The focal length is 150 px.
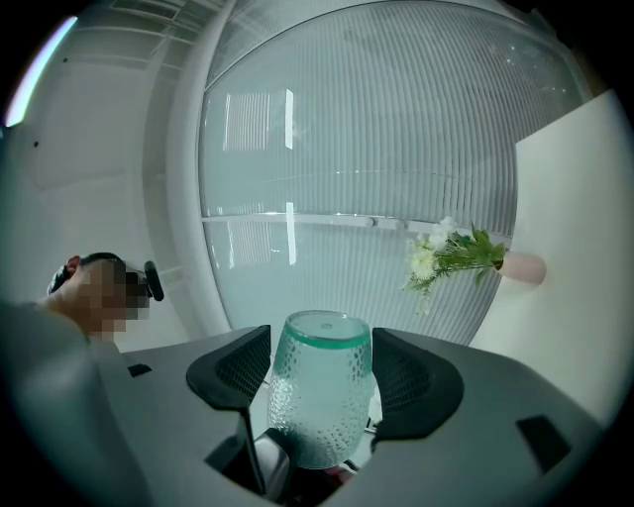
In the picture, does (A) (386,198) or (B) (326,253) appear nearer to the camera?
(A) (386,198)

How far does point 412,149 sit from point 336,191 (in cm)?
28.9

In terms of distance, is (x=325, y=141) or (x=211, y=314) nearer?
(x=325, y=141)

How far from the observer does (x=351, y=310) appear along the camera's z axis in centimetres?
63.1

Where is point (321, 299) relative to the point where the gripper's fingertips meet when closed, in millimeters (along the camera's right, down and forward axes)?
(25, 160, 582)

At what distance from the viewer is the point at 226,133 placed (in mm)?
681

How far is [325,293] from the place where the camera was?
2.193ft

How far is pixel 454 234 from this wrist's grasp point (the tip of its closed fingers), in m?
0.304

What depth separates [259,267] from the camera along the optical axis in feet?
2.741

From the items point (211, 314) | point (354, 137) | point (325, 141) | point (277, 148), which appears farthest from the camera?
point (211, 314)

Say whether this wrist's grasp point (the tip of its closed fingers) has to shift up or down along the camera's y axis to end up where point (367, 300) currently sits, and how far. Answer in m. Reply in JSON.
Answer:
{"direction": "down", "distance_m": 0.136}

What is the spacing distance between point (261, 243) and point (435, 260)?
0.745 m

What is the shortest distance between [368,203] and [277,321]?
85.8 cm

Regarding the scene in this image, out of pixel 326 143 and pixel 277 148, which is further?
pixel 277 148

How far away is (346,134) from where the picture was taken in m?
0.433

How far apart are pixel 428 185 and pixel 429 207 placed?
6.7 centimetres

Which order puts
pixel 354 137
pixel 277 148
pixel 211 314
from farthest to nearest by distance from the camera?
pixel 211 314 → pixel 277 148 → pixel 354 137

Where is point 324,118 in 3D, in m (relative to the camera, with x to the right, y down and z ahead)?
(0.025, -0.503, 0.443)

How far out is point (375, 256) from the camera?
51.8cm

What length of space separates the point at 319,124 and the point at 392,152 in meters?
0.293

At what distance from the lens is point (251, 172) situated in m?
0.675

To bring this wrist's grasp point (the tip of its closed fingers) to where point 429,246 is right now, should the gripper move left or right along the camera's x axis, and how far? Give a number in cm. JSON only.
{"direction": "right", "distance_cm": 22.3}

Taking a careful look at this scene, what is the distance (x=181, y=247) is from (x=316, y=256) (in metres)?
1.783

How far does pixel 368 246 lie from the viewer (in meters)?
0.520

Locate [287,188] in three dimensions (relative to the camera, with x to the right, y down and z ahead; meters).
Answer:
(-0.127, -0.281, 0.605)

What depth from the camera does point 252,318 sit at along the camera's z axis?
41.82 inches

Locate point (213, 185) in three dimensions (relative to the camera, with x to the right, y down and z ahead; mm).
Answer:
(-716, -474, 861)
